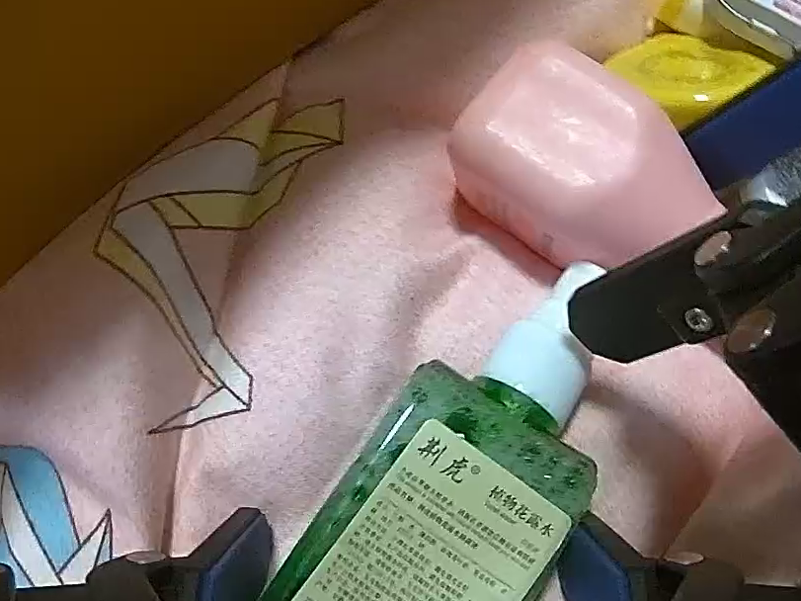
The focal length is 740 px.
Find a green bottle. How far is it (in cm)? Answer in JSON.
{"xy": [409, 581], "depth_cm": 12.3}
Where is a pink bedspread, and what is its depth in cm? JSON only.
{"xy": [211, 336], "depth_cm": 16.2}
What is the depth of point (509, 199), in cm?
16.1
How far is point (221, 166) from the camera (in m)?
0.170
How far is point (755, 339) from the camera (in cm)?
8.0
